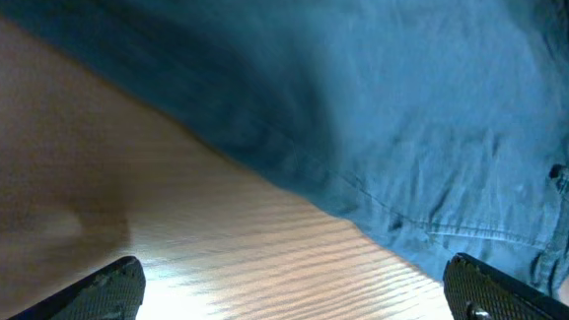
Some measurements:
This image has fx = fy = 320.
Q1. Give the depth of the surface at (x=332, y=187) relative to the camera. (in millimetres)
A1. Approximately 155 mm.

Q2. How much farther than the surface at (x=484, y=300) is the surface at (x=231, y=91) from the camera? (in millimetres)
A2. Approximately 53 mm.

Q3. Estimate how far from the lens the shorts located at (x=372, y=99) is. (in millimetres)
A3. Approximately 167 mm.

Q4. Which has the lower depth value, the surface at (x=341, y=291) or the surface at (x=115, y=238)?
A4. The surface at (x=115, y=238).

